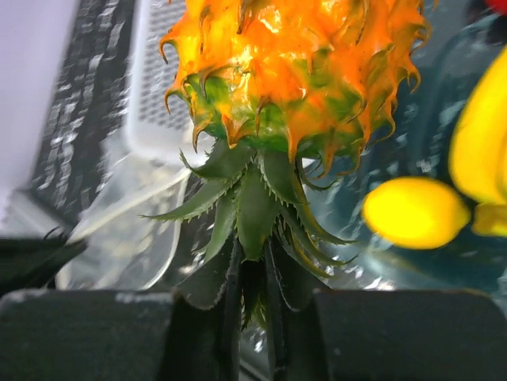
Depth reading at the yellow lemon? -> around 11.1 inches
I'm about to grab the yellow lemon. How wide is it? -> around 2.7 inches
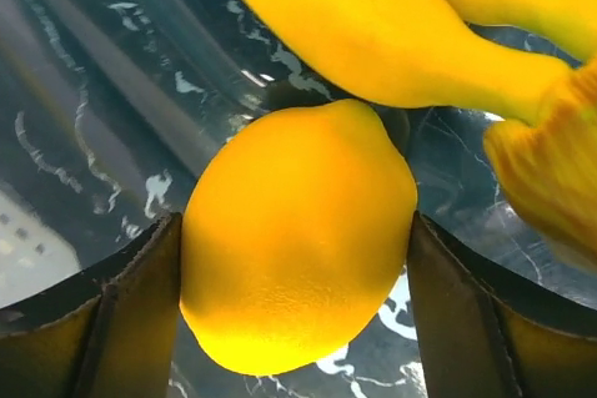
Depth reading at the lemon? -> around 4.9 inches
I'm about to grab the lemon. How wide is it? -> around 2.5 inches
